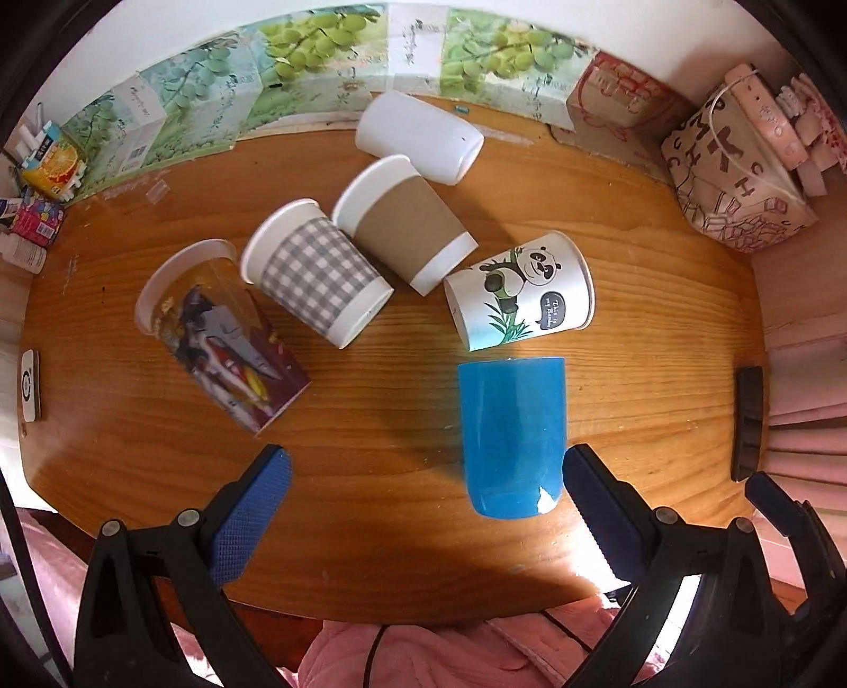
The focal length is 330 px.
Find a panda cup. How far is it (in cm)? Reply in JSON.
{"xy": [522, 291], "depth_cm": 18.3}
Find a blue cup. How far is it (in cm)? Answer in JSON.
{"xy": [511, 434], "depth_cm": 17.8}
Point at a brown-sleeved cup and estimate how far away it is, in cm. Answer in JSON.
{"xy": [405, 225], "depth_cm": 18.7}
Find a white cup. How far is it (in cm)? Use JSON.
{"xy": [419, 138], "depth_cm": 20.3}
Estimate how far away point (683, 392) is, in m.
0.252
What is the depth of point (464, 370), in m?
0.194
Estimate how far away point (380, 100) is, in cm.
19.7
